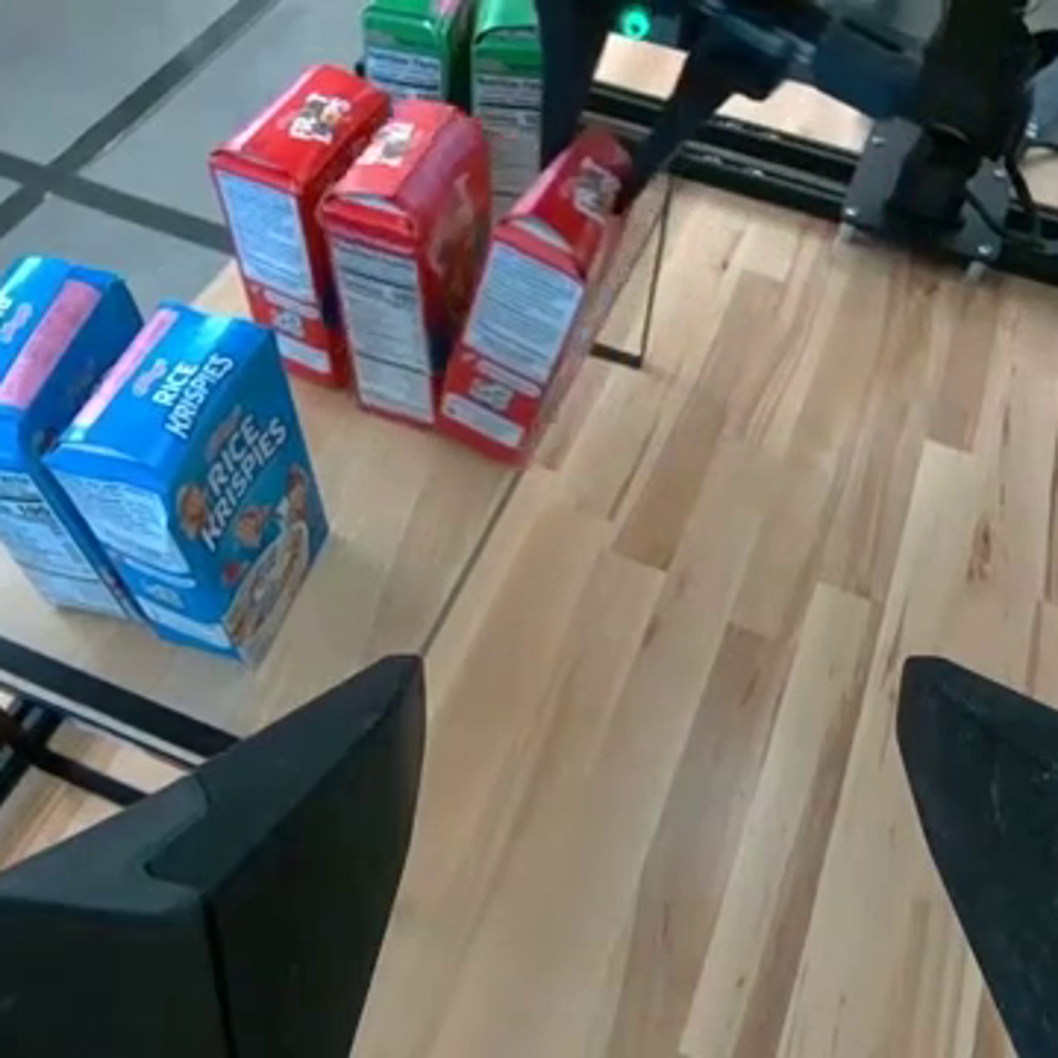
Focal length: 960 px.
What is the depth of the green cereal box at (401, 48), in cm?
44.7
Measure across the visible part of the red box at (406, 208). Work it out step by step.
Actual size ≈ 13.3 cm
Edge pixels: (361, 401), (432, 103)
Apparent size = √((432 − 361)² + (401 − 103)²) = 306 px
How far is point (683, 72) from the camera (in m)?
0.324
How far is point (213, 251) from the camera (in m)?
1.914
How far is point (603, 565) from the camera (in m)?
0.591
